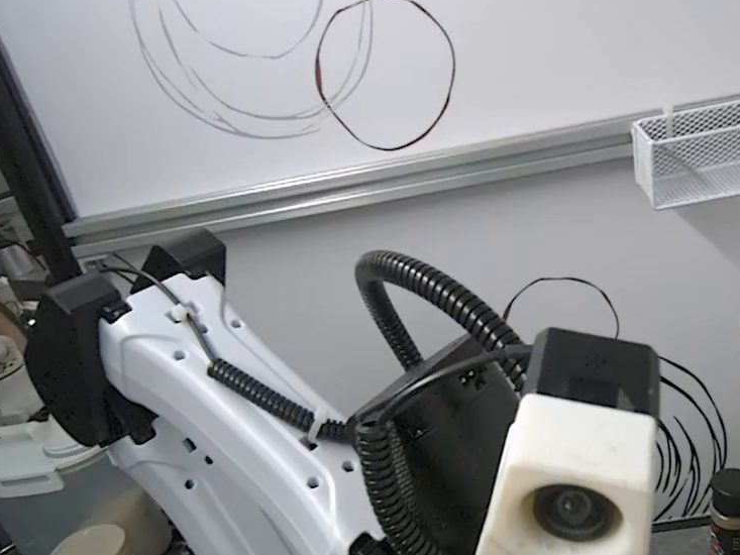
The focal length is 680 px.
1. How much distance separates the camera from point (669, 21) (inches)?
22.7
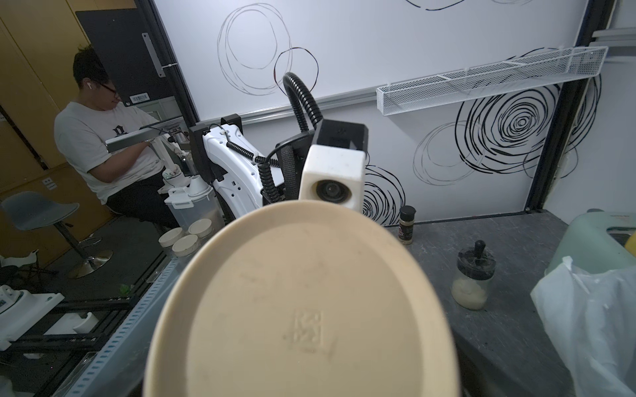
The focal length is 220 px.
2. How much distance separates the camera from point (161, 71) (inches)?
28.1
